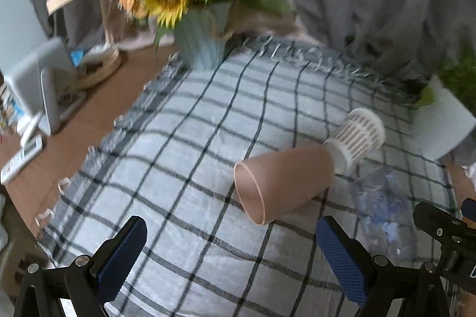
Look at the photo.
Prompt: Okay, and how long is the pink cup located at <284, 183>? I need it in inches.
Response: 4.8 inches

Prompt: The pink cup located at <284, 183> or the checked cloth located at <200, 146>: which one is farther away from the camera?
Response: the checked cloth

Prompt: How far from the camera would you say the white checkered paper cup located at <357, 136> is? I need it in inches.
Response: 9.5 inches

